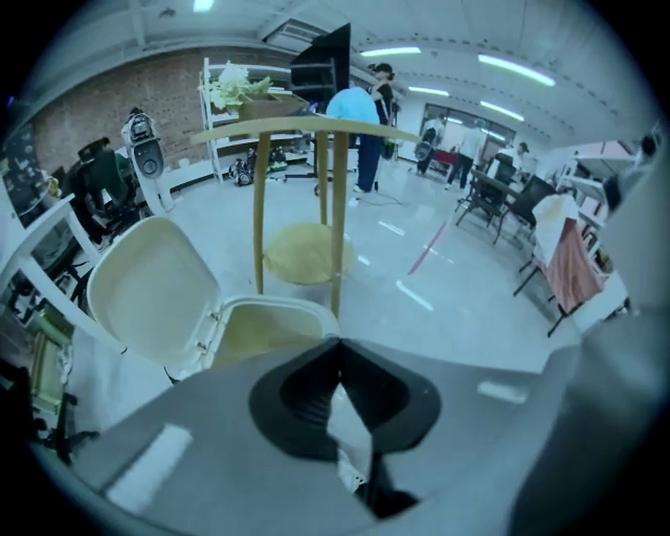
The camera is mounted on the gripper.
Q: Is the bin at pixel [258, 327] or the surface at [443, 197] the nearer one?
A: the bin at pixel [258, 327]
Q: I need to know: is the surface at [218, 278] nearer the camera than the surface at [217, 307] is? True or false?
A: false
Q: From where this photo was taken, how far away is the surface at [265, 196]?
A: ~5.5 ft
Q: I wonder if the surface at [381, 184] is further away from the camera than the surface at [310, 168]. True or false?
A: false
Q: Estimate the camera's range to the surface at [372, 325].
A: ~2.3 ft
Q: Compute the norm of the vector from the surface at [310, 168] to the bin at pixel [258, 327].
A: ~10.5 ft
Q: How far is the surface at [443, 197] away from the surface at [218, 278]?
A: ~10.7 ft
